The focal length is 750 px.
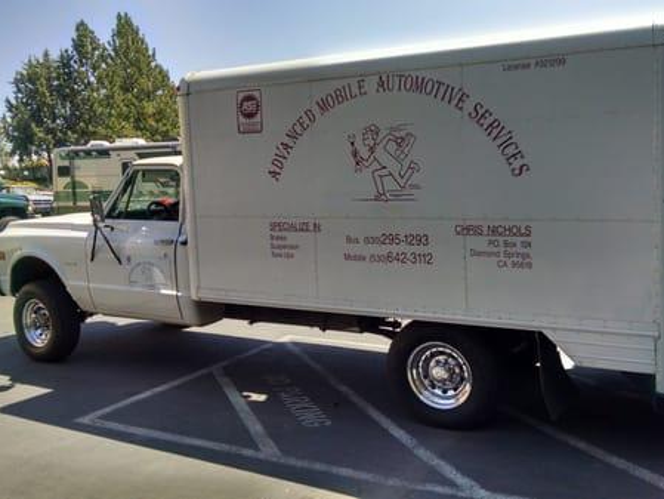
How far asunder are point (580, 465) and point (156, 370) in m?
4.14

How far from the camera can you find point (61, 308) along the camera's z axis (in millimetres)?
7346

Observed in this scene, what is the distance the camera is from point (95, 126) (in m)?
53.2

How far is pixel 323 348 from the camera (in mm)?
8086

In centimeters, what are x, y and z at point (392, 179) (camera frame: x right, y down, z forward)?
(43, -49, 529)

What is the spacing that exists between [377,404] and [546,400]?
4.82 feet

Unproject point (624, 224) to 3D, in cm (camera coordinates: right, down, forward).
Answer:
(177, -15, 457)

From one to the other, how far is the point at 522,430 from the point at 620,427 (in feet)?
2.37

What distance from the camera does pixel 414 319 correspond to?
209 inches

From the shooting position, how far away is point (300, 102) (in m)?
5.58

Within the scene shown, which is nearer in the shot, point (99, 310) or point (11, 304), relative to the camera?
point (99, 310)

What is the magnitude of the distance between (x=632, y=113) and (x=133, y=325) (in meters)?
6.96

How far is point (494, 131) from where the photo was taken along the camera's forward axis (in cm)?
491

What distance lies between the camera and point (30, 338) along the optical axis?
25.0 feet

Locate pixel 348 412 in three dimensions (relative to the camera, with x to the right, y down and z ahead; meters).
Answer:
(0.13, 1.28, 5.88)

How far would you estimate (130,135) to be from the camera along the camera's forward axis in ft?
136

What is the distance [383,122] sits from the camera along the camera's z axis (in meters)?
5.29

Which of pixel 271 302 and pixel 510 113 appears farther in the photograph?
pixel 271 302

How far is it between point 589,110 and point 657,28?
578 mm

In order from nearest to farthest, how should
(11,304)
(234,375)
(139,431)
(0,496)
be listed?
(0,496), (139,431), (234,375), (11,304)

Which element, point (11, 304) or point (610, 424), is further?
point (11, 304)

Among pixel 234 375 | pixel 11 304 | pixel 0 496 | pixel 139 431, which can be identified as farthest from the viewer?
pixel 11 304

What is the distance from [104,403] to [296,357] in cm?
219
